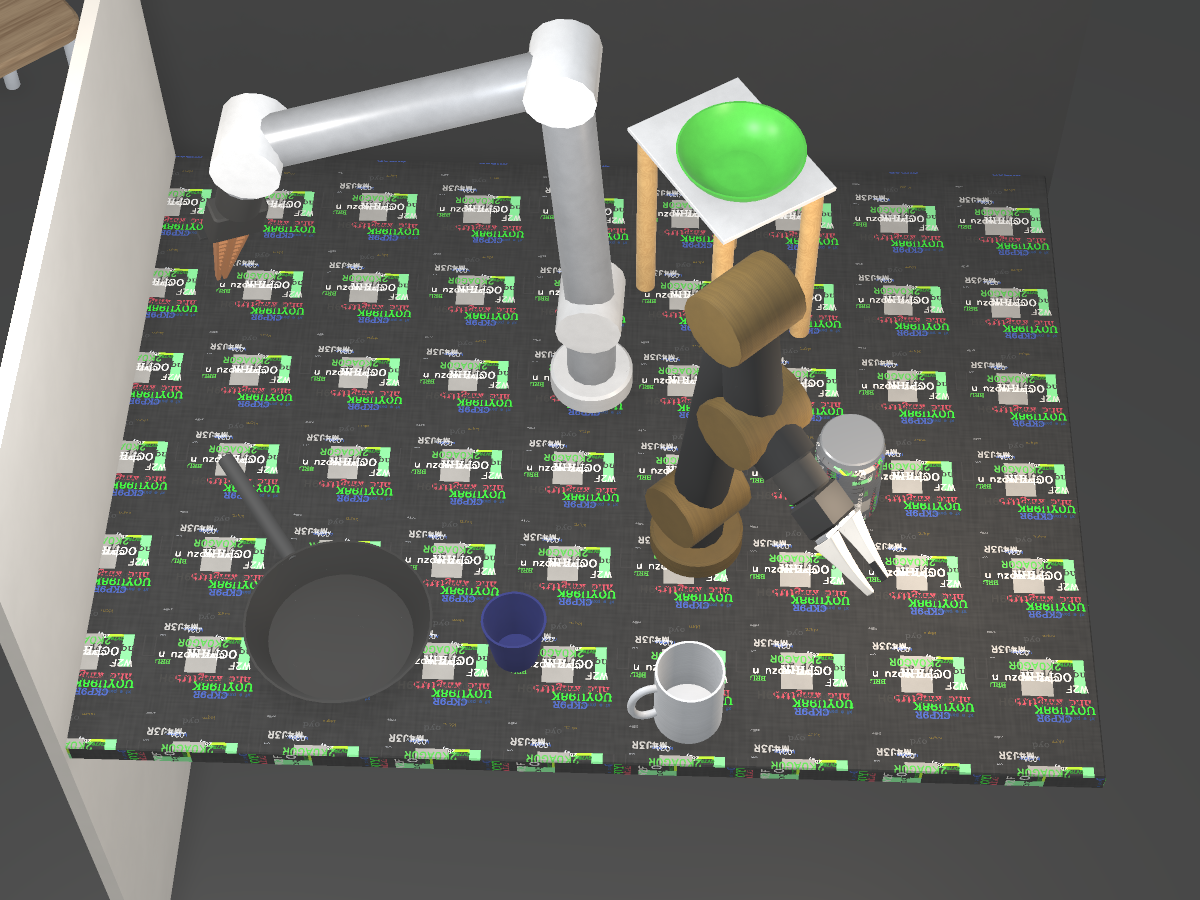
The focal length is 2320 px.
If you measured straight from the bowl at (741, 151) to the cup at (514, 629) with a ruler, what would you get (metres)?
0.69
how far away is the spot at (366, 611) from the camera in this shot
Measure in metres.
3.00
How far into the scene is the spot at (563, 160), counting from the camera (metres)?
2.80
How far is the jar at (853, 458) from me, looking through this camera (metres)?
2.97
Distance, the mug at (685, 692) to the jar at (853, 458) (metres)?
0.37
How far away from the viewer does the bowl at (741, 151) sit (metres)?
3.03
Looking at this photo, what's the depth of the mug at (685, 692) (metres)?
2.92
What's the camera's distance to the cup at (514, 629) (metres)?
2.97
